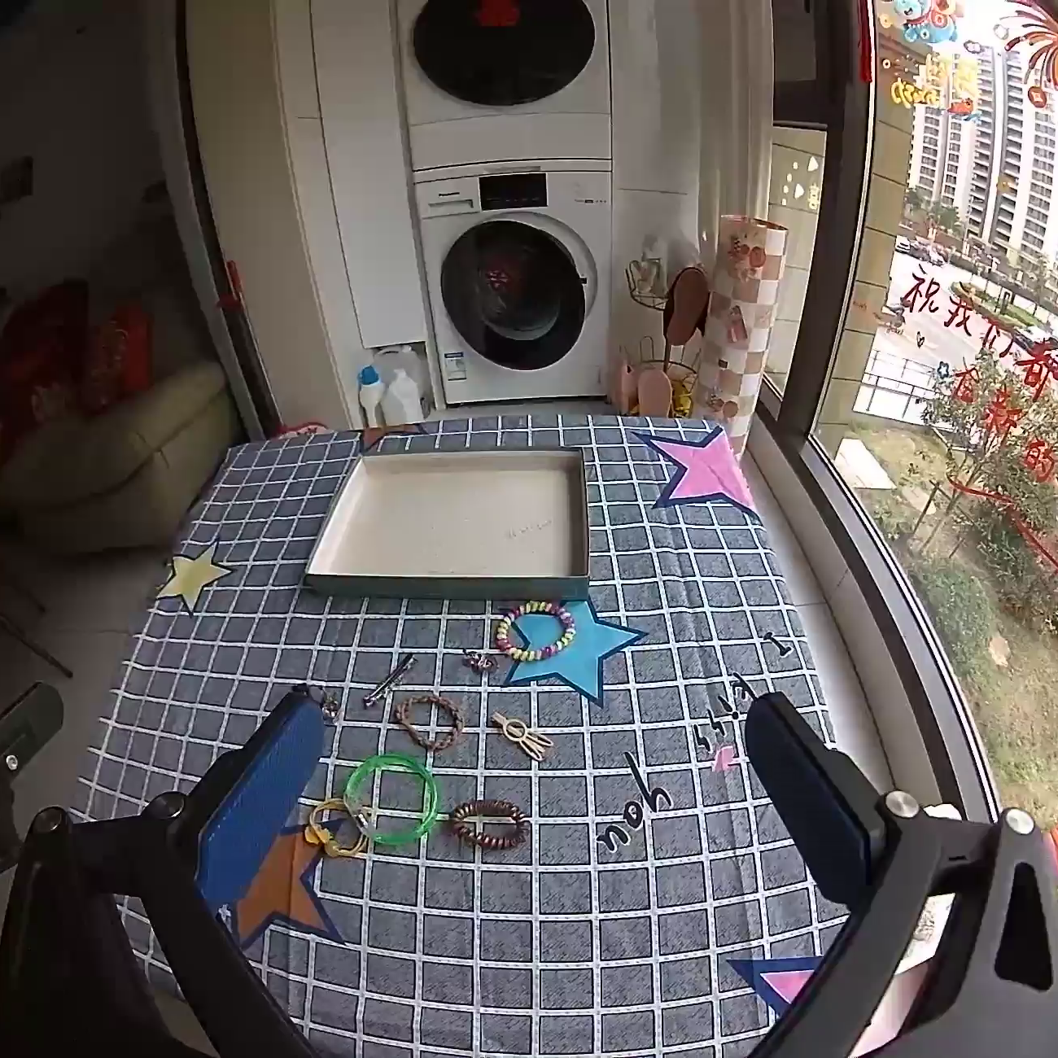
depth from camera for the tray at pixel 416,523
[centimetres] ~57.2 centimetres
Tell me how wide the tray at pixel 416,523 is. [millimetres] ~303 millimetres
